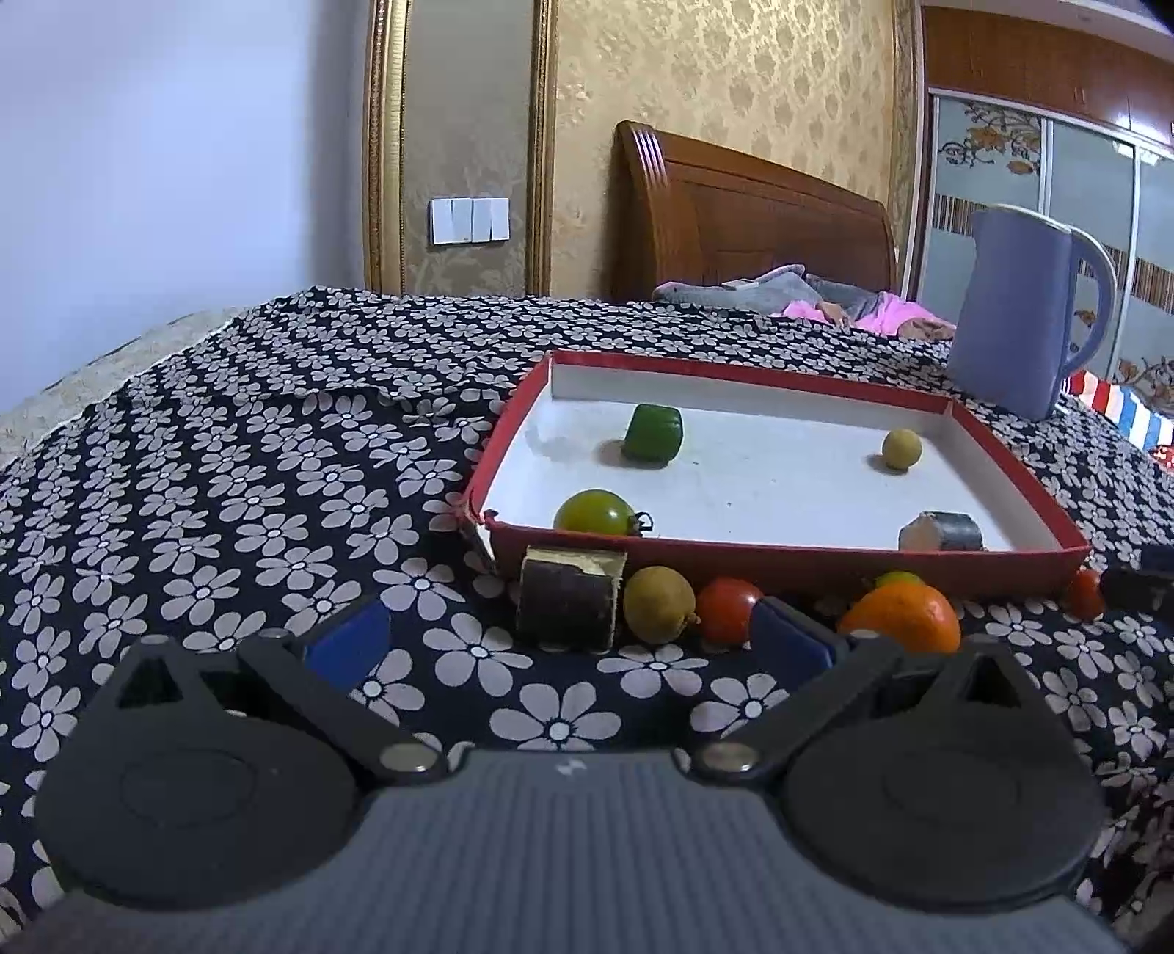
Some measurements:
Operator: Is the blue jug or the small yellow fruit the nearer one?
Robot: The small yellow fruit.
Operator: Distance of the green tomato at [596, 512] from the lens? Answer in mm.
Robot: 214 mm.
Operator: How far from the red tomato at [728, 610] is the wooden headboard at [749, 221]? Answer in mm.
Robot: 1531 mm.
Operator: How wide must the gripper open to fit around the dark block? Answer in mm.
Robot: 33 mm.
